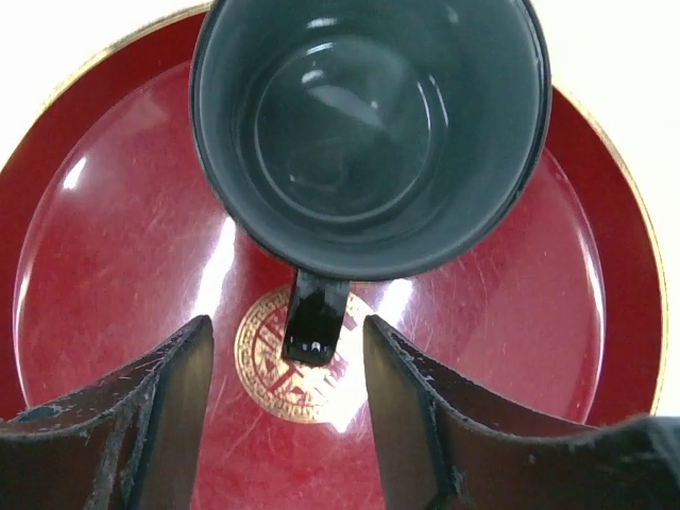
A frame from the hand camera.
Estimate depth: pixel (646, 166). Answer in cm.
In this image, the depth of pixel (646, 166) is roughly 22 cm.
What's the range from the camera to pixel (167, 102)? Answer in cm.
The distance from the camera to pixel (167, 102) is 19 cm.
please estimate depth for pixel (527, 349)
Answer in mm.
The estimated depth of pixel (527, 349) from the camera is 225 mm.
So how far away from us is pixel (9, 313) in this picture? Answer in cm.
From where the picture was taken, pixel (9, 313) is about 20 cm away.
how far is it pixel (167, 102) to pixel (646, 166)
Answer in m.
The 3D distance between pixel (167, 102) and pixel (646, 166) comes to 0.21 m.
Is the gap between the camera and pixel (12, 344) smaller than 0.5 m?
yes
